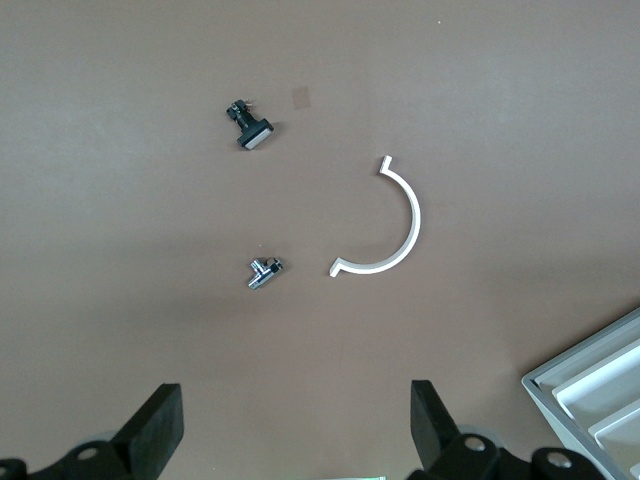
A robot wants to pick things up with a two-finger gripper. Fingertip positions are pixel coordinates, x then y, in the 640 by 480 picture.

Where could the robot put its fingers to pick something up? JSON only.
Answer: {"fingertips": [[228, 142], [277, 113]]}

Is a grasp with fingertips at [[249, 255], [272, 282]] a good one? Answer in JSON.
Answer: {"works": true}

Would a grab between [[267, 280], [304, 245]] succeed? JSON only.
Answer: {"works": false, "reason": "finger_hits_object"}

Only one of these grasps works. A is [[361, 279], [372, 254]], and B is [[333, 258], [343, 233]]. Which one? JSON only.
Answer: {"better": "A", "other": "misses"}

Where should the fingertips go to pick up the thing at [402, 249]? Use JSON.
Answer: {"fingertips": [[399, 235], [418, 244]]}

